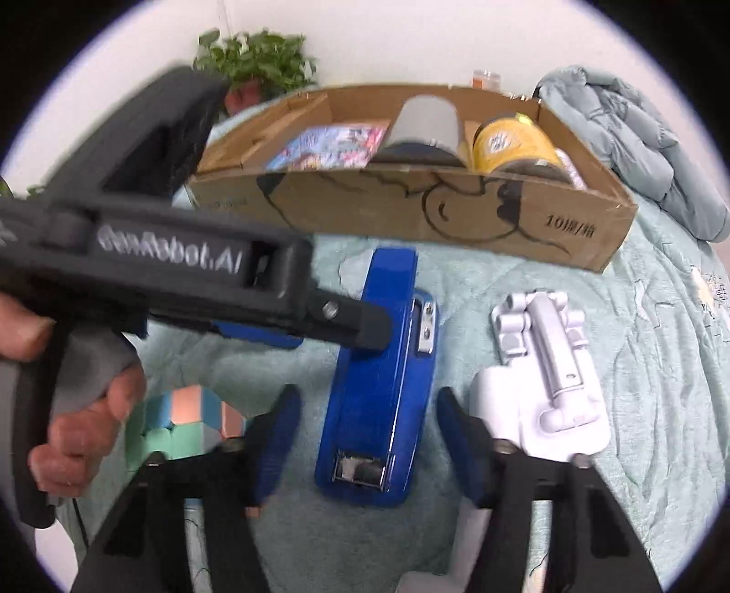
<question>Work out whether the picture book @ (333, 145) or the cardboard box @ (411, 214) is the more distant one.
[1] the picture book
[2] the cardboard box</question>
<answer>[1]</answer>
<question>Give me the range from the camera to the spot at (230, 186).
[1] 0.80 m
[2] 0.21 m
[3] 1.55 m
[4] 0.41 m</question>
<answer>[2]</answer>
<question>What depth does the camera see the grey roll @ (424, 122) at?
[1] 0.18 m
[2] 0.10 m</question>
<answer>[1]</answer>
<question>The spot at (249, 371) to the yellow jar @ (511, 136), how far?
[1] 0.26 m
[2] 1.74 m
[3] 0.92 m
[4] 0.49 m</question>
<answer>[1]</answer>
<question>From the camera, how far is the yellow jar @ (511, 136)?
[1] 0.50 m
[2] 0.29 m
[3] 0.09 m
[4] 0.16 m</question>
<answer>[4]</answer>
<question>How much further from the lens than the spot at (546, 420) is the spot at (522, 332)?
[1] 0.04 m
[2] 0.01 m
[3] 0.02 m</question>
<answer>[1]</answer>
